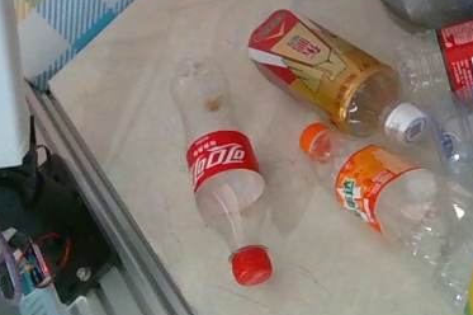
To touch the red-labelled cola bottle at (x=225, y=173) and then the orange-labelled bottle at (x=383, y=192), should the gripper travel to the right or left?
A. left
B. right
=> B
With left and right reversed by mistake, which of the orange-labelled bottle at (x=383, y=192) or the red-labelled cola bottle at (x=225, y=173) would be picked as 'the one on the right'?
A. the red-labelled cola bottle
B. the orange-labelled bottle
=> A
